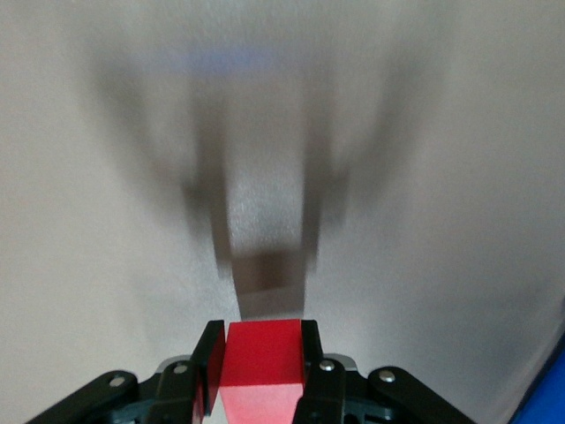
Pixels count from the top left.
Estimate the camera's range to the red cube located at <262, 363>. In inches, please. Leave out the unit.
5.6
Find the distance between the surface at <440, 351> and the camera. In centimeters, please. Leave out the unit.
21.6
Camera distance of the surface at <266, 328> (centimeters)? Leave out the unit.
15.9
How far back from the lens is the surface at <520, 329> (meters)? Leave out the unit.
0.211
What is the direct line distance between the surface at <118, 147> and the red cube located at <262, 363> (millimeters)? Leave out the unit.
108
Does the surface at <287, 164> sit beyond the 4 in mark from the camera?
Yes
